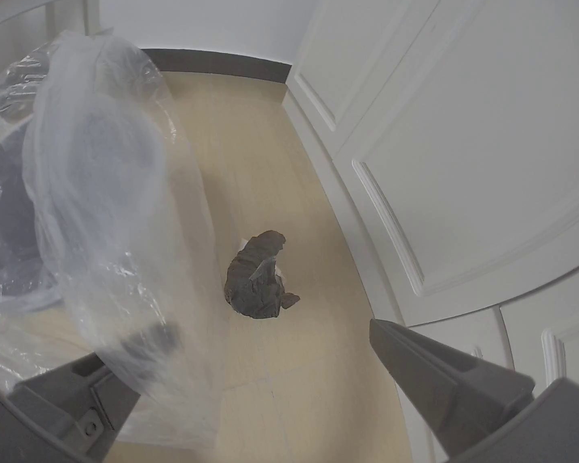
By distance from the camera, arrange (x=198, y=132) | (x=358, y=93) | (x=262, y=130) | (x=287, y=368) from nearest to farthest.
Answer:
1. (x=287, y=368)
2. (x=358, y=93)
3. (x=198, y=132)
4. (x=262, y=130)

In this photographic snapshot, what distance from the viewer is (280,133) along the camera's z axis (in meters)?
0.625

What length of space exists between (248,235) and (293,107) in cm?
49.8

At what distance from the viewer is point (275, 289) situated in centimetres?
22.1

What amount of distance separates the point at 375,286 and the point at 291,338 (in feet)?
0.684

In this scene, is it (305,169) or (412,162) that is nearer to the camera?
(412,162)

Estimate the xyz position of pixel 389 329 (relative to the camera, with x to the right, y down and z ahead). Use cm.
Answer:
(4.4, 4.3, 8.4)

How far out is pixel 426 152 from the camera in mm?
288

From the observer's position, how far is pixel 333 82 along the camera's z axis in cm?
44.2

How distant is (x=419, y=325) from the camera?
12.81 inches

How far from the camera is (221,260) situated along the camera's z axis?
37.3 cm

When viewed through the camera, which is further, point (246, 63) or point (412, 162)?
point (246, 63)

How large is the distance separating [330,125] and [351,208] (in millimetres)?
213

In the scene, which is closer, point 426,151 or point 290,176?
point 426,151

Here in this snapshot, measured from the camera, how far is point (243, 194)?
0.463 m

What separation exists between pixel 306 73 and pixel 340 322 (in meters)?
0.670

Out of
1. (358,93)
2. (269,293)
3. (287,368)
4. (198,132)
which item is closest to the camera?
(269,293)

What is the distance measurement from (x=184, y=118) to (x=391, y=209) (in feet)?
1.912

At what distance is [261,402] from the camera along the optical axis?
28.5cm

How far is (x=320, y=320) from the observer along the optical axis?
1.287 feet

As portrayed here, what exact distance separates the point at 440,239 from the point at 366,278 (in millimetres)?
199

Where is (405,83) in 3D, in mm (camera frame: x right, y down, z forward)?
(205, -250, 288)

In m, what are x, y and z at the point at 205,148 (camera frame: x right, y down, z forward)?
(-0.213, -0.213, 0.485)
